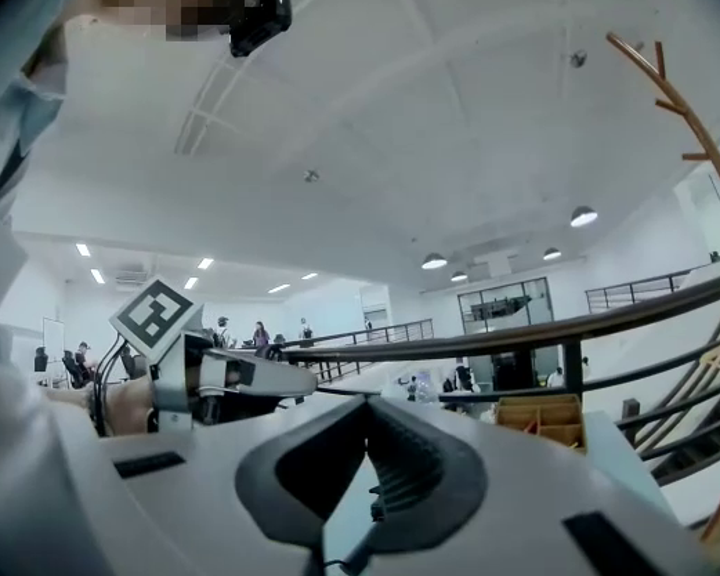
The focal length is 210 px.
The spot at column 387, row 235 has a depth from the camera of 530.3 centimetres.
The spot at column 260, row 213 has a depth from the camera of 283.9 centimetres.
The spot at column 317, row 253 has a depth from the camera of 367.7 centimetres.
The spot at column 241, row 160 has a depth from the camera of 254.9 centimetres.
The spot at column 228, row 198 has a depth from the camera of 247.4 centimetres.
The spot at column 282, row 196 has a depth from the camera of 309.8 centimetres.
